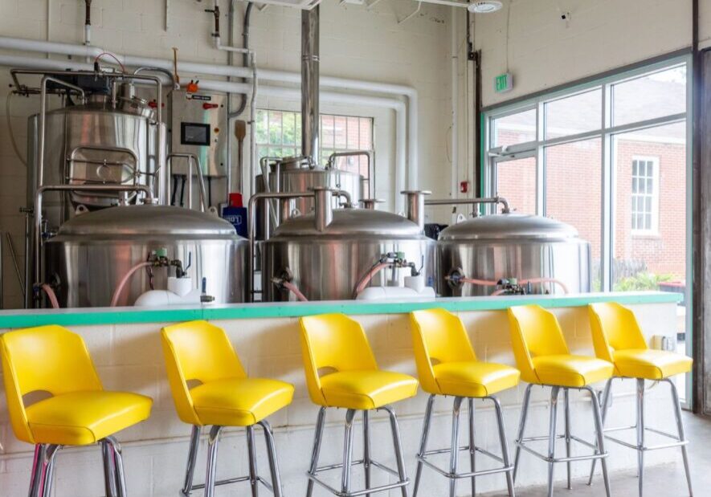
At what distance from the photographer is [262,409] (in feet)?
6.86

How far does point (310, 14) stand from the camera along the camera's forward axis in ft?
19.9

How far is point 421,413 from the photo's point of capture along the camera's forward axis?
9.93ft

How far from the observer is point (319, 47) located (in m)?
6.46

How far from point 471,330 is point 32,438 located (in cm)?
187

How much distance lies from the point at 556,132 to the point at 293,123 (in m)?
2.52

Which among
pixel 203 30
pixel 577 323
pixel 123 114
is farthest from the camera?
pixel 203 30

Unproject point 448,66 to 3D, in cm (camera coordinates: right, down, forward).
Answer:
(101, -198, 747)

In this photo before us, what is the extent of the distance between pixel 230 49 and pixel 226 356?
4.59 m

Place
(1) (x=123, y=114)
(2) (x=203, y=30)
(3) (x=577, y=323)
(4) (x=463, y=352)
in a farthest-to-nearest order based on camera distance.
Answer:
(2) (x=203, y=30) → (1) (x=123, y=114) → (3) (x=577, y=323) → (4) (x=463, y=352)

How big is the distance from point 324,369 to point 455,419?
27.6 inches

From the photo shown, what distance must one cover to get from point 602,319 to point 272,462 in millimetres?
1759

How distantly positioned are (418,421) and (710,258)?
8.53 feet

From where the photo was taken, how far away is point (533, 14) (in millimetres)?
6324

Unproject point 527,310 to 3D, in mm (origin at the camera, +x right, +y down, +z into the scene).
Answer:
(759, 273, 3043)

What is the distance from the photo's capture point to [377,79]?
713 cm

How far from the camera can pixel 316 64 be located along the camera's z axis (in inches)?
240

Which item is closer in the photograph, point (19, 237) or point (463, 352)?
point (463, 352)

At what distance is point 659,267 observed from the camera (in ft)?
17.0

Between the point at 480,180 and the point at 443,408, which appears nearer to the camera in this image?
the point at 443,408

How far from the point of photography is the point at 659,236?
16.9ft

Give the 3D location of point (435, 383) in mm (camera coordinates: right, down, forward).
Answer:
(294, 499, 2547)
